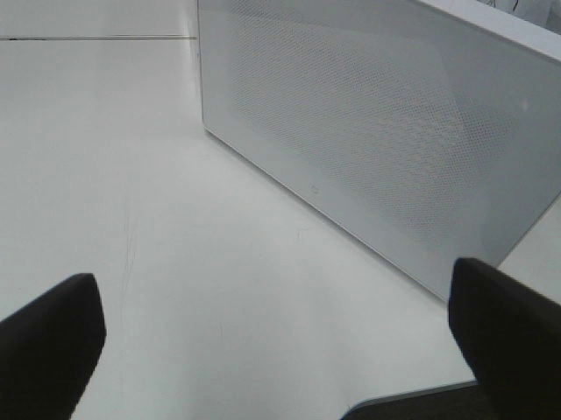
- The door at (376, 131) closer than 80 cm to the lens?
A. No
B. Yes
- B.
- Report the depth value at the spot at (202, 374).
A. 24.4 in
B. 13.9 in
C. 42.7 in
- B.
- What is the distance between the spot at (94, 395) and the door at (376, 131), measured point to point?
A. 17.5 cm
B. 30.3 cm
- B.
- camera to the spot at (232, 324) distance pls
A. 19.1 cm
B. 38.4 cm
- B.
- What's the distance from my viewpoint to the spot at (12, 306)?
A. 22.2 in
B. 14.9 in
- B.
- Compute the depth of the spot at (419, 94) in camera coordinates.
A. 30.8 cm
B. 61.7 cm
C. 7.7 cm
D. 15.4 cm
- A.
